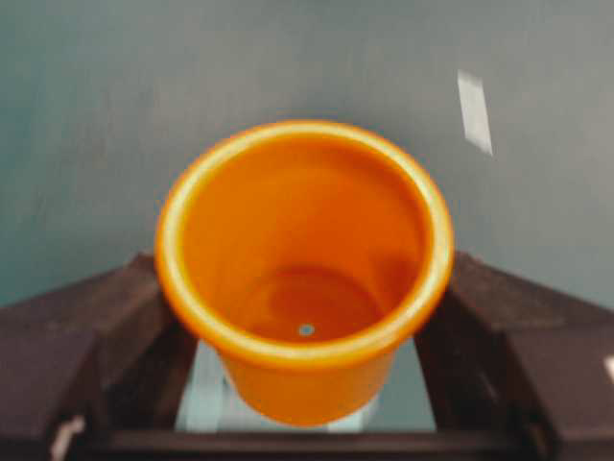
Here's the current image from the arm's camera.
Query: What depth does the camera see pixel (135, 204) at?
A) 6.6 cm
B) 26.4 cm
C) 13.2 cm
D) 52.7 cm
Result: B) 26.4 cm
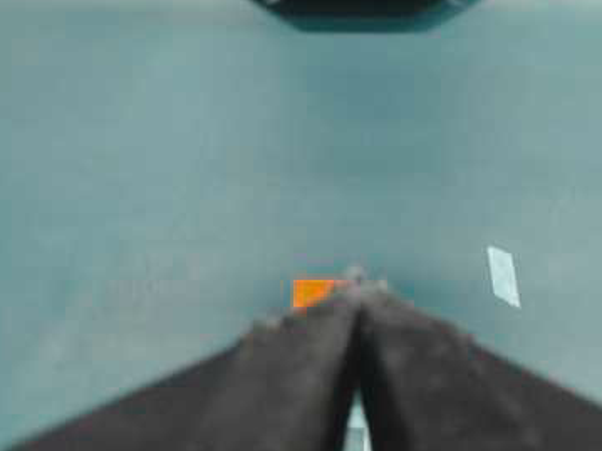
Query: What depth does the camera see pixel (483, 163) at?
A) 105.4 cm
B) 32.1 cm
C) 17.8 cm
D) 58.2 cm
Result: D) 58.2 cm
